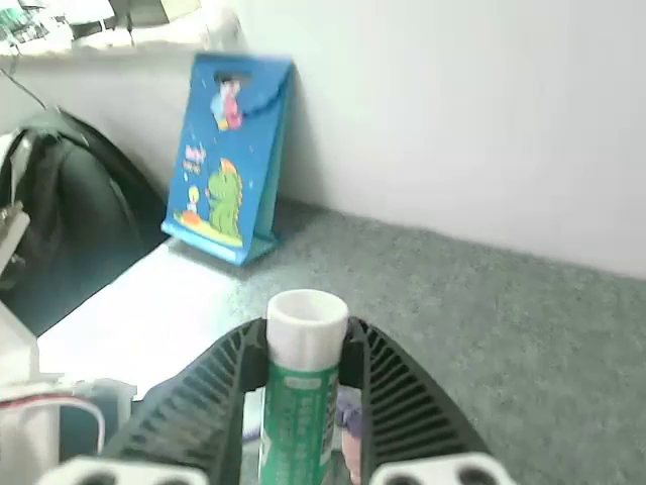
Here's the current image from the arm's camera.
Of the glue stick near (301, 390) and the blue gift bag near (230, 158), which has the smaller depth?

glue stick

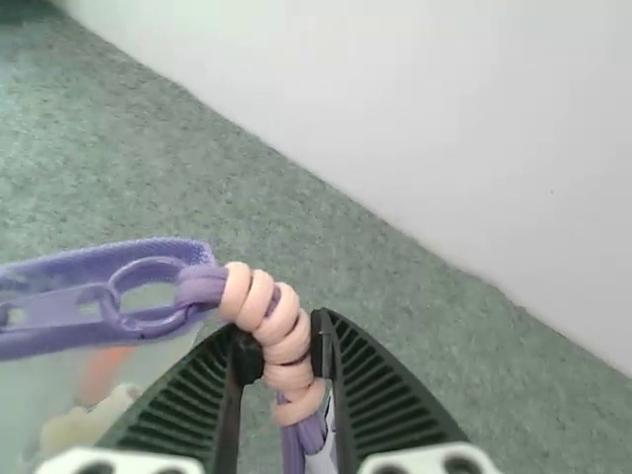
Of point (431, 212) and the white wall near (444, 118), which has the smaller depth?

white wall near (444, 118)

